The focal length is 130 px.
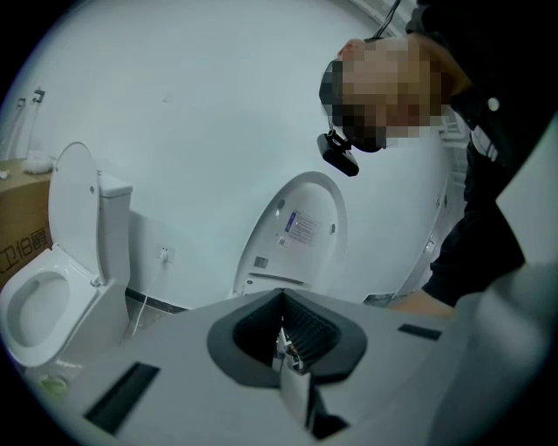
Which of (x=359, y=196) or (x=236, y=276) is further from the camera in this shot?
(x=359, y=196)

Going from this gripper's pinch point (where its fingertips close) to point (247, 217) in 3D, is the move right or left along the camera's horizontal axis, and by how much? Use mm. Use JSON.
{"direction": "left", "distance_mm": 140}

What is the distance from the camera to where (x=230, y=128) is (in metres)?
0.406

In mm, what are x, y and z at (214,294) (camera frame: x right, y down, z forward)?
(-353, 390, 625)

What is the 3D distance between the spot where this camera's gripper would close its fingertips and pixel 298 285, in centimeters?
52.5

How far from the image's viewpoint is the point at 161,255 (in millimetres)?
481

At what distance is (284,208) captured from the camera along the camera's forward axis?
1.576 feet

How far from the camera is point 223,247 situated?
558mm

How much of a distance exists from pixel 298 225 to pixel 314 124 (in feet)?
1.430

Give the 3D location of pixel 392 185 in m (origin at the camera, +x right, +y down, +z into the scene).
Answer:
(0.759, -0.257, 0.699)

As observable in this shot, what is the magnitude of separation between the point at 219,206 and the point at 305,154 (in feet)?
1.348

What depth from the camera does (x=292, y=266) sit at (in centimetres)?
53.6

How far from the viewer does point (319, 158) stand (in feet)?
1.726

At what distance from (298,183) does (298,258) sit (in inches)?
11.96

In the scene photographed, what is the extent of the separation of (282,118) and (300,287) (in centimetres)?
73.1

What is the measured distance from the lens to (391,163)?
0.642 m

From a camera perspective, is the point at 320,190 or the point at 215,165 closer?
the point at 215,165

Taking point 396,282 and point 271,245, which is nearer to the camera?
point 271,245

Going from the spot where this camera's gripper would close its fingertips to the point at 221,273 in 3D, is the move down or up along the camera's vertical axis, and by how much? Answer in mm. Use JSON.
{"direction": "down", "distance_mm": 196}

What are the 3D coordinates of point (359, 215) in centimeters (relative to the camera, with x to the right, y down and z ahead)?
(45.7, -4.5, 67.7)

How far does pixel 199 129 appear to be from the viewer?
1.235 feet

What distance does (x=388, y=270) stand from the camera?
105.5 cm

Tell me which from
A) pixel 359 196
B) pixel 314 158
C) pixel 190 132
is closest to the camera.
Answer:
pixel 190 132

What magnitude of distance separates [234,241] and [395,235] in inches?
47.77

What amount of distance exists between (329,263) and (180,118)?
84.7 centimetres

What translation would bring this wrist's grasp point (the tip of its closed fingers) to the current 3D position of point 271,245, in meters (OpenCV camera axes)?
(-0.035, 0.028, 0.379)

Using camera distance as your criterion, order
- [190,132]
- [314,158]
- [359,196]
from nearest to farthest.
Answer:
[190,132] → [314,158] → [359,196]
